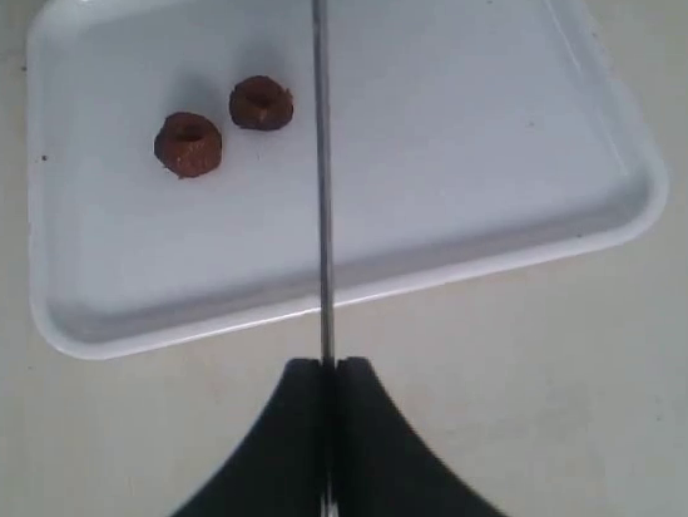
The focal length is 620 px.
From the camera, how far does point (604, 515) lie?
0.723 ft

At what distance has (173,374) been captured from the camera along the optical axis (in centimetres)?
24.5

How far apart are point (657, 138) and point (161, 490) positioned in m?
0.25

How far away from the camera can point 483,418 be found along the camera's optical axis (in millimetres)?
233

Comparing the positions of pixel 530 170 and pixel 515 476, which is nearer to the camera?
pixel 515 476

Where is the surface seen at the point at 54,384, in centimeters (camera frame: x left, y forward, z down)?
(11.5, 24.6, 5.0)

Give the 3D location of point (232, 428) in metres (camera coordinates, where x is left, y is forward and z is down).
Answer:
(0.042, 0.236, 0.064)

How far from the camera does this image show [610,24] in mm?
291

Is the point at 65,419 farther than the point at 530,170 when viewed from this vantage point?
No

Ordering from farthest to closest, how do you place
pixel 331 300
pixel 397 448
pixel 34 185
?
1. pixel 34 185
2. pixel 331 300
3. pixel 397 448

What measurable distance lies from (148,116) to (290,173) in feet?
0.25

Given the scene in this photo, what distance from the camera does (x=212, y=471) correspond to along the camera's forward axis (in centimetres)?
23.2

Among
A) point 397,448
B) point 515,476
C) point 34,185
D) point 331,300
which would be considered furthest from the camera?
point 34,185

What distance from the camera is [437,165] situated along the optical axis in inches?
10.57

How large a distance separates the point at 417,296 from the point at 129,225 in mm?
128

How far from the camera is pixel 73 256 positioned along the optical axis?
0.862 feet

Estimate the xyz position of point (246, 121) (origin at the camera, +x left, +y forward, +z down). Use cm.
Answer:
(4.3, 26.7, -6.0)

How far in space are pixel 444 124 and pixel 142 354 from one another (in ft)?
0.53

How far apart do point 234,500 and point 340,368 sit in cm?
4.1

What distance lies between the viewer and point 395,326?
0.25 meters

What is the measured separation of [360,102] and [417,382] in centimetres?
12.8

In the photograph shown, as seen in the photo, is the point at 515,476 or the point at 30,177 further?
the point at 30,177

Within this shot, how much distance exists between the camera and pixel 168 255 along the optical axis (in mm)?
261
